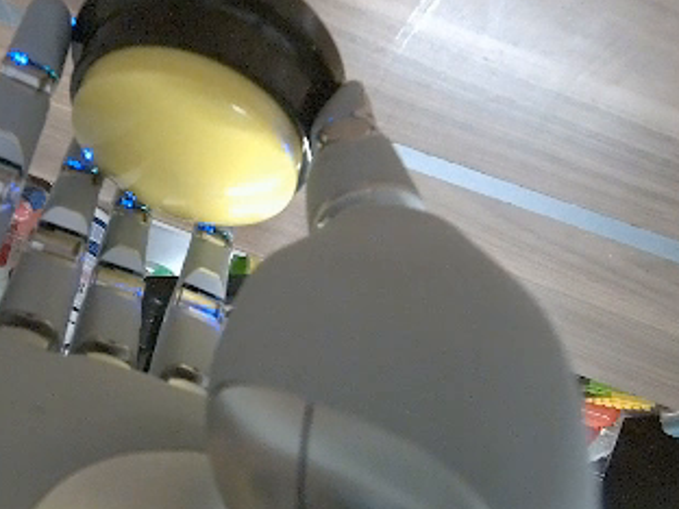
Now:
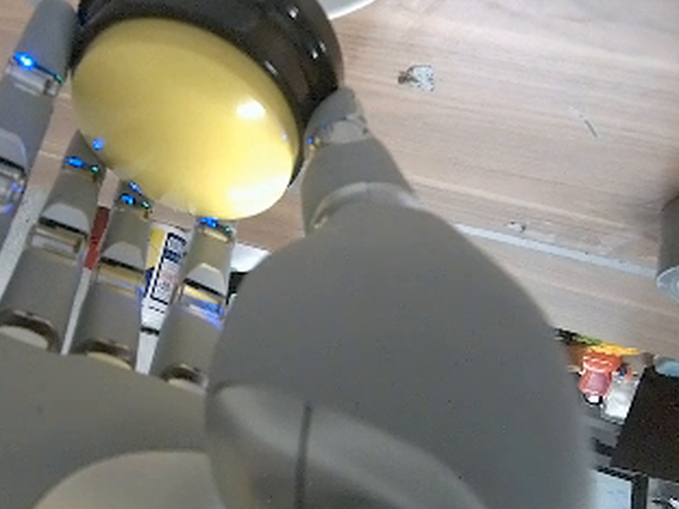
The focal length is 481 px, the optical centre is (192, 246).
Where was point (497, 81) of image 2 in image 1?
out of view
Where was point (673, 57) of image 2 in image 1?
out of view
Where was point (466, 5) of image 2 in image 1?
out of view
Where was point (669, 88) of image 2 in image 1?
out of view
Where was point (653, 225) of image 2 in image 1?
out of view
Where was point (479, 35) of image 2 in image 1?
out of view
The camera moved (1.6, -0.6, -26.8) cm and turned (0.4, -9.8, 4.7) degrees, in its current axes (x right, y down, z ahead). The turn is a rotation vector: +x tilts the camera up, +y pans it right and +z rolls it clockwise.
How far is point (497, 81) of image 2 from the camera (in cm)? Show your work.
Match in image 1: out of view, so can't triangulate
Depth by eye: about 29.1 cm
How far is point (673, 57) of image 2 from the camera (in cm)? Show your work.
Match in image 1: out of view, so can't triangulate
Depth by eye: about 24.1 cm
